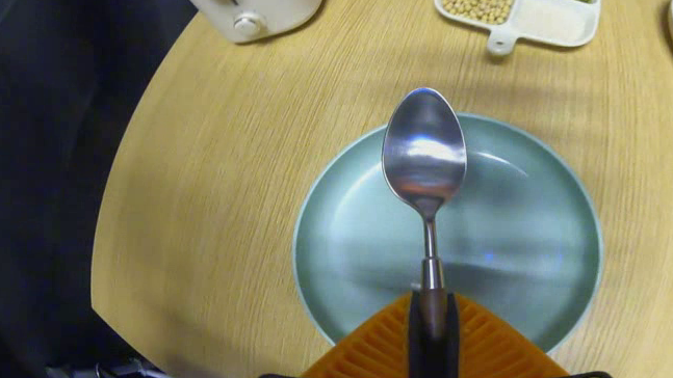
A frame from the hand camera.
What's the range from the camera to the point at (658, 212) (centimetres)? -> 17.9cm, roughly.
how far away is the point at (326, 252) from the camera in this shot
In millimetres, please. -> It's 264mm away.
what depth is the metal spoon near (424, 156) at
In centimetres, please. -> Around 15.4cm.
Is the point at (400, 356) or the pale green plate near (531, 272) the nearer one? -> Looks like the point at (400, 356).
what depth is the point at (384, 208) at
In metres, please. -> I'd estimate 0.261m.
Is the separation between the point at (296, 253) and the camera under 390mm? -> yes
